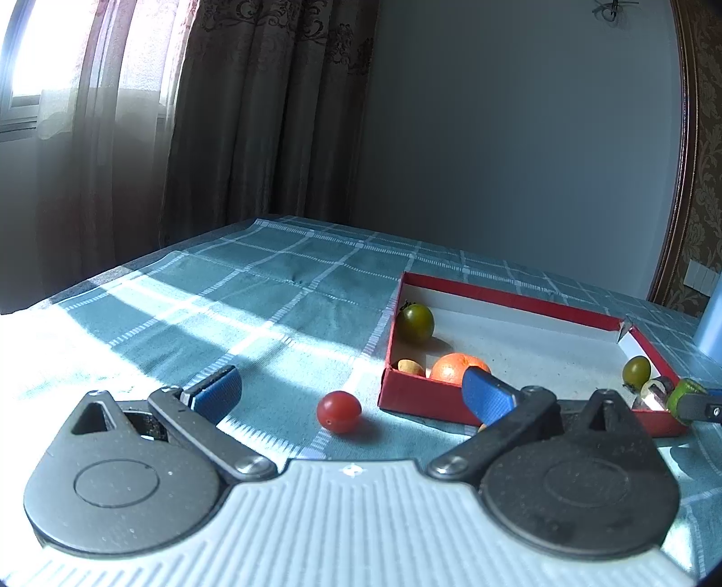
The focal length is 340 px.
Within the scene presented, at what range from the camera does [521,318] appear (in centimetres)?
35.4

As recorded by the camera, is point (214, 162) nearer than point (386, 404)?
No

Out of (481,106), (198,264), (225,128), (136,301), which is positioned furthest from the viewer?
(481,106)

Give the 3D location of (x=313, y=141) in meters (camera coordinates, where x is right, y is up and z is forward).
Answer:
(-0.141, 0.526, 1.136)

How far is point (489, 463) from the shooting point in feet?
0.200

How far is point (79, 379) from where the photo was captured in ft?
0.551

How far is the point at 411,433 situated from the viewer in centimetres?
19.4

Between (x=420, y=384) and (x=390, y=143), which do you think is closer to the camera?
(x=420, y=384)

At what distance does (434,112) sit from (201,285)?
1135 millimetres

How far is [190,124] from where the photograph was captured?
70.5cm

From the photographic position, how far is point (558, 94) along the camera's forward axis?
2.910 ft

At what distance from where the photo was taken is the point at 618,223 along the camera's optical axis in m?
0.890

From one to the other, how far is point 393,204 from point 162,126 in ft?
2.994

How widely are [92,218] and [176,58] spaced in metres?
0.404

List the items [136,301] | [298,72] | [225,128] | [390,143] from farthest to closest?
[390,143]
[298,72]
[225,128]
[136,301]

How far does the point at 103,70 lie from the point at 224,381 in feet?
2.523

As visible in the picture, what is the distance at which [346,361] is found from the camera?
10.10 inches

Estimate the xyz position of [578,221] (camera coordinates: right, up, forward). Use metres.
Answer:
(0.795, 0.229, 0.976)

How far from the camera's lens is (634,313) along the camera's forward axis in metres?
0.472

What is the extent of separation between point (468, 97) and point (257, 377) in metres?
1.235

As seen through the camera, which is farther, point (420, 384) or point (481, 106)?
point (481, 106)

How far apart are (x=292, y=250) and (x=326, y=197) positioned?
2.653 feet

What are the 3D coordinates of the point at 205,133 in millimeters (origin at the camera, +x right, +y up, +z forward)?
(-384, 401, 755)
